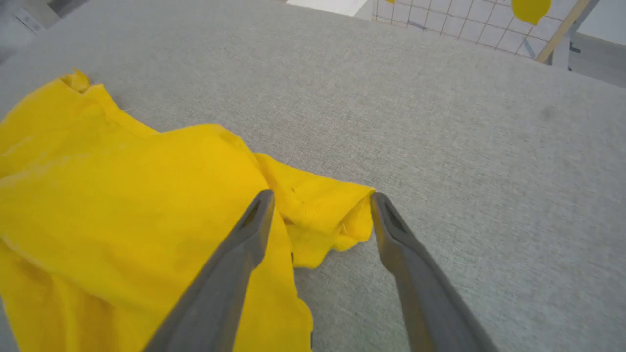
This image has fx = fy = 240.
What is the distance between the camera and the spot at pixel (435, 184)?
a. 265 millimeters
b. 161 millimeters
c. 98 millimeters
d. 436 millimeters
b
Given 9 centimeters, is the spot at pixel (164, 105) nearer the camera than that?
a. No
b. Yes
a
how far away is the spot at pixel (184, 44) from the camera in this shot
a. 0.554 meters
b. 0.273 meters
b
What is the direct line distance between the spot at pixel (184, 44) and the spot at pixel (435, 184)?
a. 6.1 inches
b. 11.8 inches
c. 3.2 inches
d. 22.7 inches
b
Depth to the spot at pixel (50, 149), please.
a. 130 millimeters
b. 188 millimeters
b
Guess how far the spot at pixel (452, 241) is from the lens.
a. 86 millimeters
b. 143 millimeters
b
